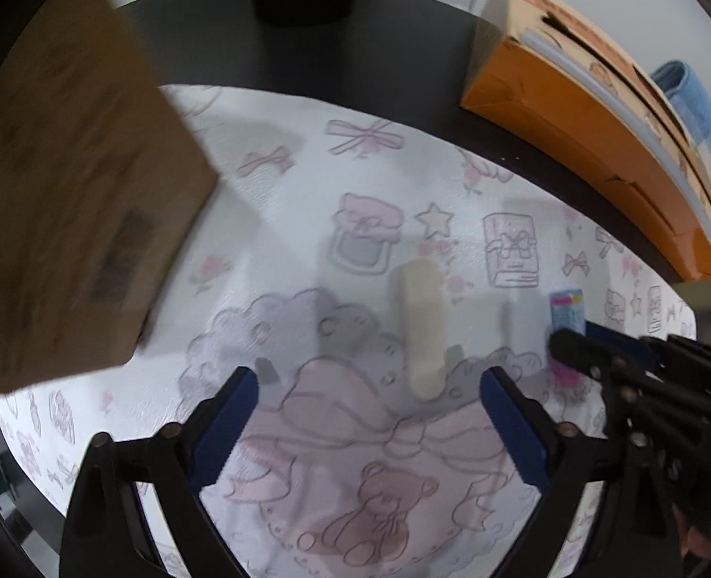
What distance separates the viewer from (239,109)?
0.132 meters

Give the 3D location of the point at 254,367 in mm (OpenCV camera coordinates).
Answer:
(-47, 36, 124)

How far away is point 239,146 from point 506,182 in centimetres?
14.9

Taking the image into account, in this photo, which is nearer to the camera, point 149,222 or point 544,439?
point 544,439

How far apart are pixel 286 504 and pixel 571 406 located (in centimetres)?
18.2

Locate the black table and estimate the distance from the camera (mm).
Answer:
[386, 55], 143 mm

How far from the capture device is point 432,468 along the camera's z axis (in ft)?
0.421

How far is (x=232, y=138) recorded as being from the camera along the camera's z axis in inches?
5.13

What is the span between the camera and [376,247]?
133 millimetres

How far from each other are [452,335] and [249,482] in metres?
0.130

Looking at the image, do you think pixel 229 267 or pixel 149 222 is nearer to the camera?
pixel 149 222

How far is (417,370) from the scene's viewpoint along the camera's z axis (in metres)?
0.122

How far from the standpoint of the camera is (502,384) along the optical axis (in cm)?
9.3

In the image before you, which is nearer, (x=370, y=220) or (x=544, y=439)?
(x=544, y=439)

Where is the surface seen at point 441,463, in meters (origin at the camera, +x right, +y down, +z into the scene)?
(0.044, 0.093, 0.129)

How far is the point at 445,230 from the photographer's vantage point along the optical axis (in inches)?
5.38

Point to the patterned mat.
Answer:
[278,239]

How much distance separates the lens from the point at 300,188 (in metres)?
0.132

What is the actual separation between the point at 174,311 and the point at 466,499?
19.1 centimetres
